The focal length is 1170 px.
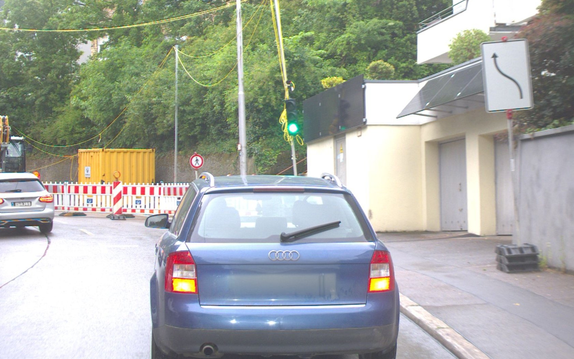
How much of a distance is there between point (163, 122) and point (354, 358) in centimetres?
3954

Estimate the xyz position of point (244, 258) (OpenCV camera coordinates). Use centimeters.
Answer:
(-26, 48, 716)

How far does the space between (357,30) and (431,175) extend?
12.7 metres

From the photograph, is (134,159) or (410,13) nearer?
(410,13)

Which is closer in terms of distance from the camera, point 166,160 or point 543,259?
point 543,259

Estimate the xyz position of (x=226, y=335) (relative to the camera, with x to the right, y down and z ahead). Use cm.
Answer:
(-36, 93, 705)

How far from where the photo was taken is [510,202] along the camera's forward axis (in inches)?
910

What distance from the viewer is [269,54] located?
38.8 meters

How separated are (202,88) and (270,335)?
3486 cm

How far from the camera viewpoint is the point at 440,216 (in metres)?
26.2

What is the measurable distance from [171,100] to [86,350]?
35066mm

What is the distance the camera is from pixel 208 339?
7.09 m

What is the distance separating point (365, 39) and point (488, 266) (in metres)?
22.1

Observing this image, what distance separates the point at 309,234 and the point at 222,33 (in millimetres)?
38916

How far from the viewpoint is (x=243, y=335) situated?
7.02m

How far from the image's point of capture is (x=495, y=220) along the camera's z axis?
23214 millimetres

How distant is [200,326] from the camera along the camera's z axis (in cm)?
710

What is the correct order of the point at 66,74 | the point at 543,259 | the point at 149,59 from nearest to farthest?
the point at 543,259
the point at 149,59
the point at 66,74

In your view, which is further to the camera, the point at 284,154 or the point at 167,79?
the point at 167,79

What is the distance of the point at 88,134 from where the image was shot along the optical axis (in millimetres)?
53427

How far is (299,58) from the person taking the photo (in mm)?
36654

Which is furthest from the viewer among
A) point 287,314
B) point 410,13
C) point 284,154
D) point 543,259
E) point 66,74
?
point 66,74

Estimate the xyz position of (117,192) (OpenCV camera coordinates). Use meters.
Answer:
(-5.42, 0.43, 37.48)
